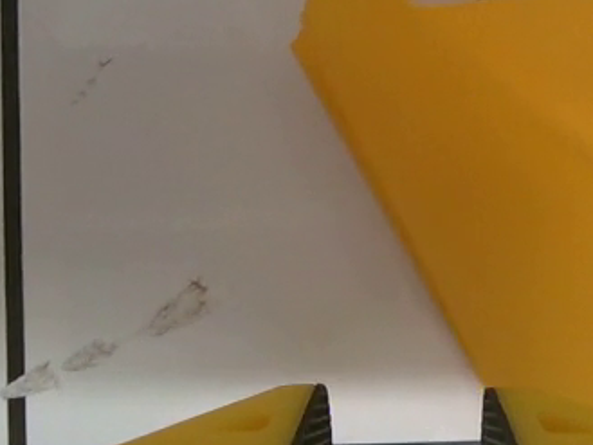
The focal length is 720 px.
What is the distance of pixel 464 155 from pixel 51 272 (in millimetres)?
88

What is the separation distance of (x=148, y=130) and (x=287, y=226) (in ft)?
0.11

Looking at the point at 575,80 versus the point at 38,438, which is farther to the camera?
the point at 38,438

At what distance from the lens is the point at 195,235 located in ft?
0.49

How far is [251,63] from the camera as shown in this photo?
0.15 m

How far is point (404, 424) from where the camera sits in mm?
145

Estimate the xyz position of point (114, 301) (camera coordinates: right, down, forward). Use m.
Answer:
(-0.036, 0.016, 0.154)

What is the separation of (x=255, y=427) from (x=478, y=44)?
8.9cm

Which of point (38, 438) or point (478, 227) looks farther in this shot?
point (38, 438)

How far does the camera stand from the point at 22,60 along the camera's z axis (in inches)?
6.08

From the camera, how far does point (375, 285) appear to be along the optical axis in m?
0.14

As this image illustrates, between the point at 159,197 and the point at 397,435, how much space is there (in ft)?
0.22

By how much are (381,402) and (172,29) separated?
87 mm

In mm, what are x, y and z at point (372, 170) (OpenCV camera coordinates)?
(15, -10, 141)

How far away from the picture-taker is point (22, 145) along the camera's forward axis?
155 millimetres

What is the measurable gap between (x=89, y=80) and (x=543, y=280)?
0.10 meters

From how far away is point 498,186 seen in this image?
0.13 metres

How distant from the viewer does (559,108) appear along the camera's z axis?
13.4 cm

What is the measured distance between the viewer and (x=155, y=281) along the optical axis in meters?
0.15

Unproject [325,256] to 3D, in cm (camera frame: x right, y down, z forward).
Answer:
(0.6, 0.7, 14.6)
